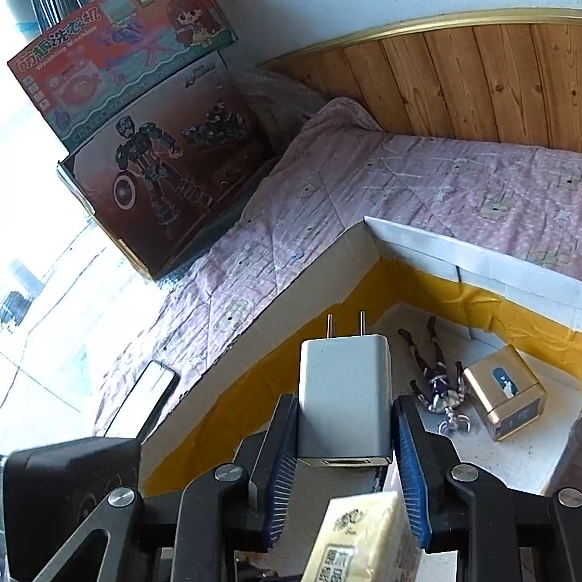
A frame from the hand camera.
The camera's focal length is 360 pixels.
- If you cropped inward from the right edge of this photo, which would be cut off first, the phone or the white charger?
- The white charger.
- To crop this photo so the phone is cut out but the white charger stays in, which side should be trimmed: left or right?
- Left.
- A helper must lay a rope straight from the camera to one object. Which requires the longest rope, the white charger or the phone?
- The phone.
